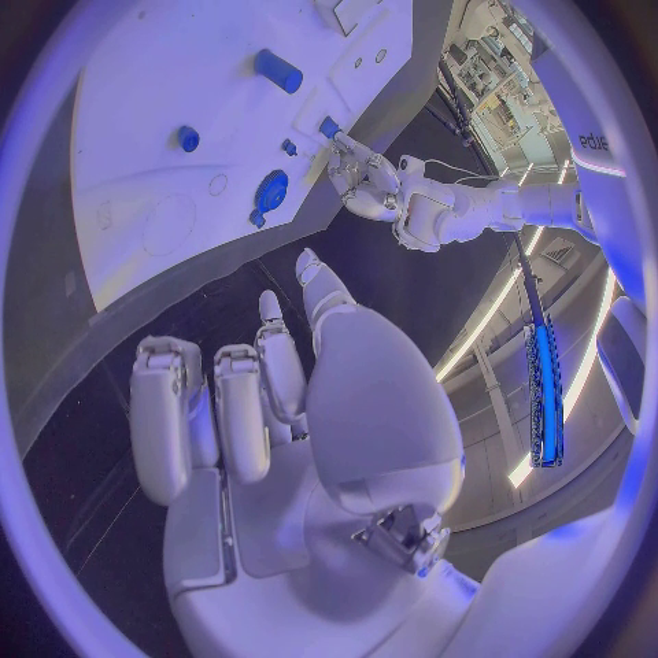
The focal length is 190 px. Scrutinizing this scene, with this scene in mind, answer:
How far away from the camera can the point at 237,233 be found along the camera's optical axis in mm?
273

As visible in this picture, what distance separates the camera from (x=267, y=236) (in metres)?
0.387

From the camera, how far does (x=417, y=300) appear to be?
94.7cm

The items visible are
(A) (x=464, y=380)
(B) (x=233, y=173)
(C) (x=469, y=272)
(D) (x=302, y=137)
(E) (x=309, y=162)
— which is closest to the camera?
(B) (x=233, y=173)

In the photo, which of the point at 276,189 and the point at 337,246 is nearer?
the point at 276,189

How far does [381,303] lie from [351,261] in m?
0.248

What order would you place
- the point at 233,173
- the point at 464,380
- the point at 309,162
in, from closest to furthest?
the point at 233,173
the point at 309,162
the point at 464,380

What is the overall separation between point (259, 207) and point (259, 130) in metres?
0.101

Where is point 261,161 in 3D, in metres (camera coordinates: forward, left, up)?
(0.192, 0.078, 0.171)

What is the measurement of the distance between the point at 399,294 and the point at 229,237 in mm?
885

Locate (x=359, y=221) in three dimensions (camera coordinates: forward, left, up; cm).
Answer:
(83.1, -18.1, 41.6)

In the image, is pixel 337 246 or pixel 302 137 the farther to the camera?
pixel 337 246

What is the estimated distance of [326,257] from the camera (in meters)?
0.913

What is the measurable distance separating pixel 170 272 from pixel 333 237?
30.99 inches

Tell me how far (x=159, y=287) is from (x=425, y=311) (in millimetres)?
1119

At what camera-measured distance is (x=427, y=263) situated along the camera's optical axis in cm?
86.6

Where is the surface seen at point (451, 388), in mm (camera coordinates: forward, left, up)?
(2375, -1968, -729)

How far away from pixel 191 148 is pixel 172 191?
0.194 ft

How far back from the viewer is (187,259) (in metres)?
0.209

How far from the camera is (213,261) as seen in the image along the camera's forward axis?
0.267 m

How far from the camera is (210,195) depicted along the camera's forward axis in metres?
0.169

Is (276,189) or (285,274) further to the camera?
(285,274)

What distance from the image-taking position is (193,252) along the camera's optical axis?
0.213 metres
